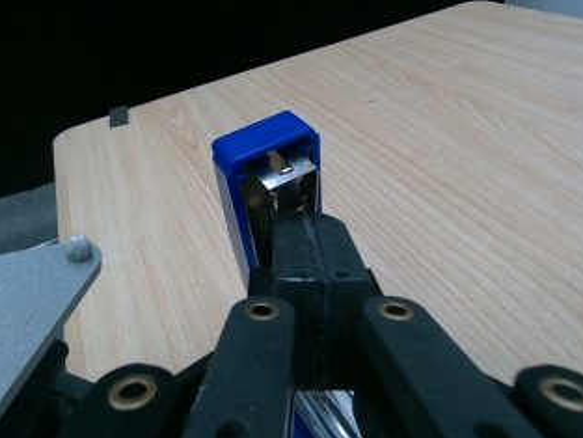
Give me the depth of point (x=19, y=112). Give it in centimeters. 114.5 centimeters.
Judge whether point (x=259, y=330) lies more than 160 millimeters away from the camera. No.
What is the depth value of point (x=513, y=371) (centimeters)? 18.3 centimeters from the camera.
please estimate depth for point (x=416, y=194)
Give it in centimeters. Around 28.2 centimeters.
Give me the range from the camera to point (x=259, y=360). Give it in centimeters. About 5.9 centimeters from the camera.
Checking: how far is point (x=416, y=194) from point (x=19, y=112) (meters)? Looks like 1.272 meters.
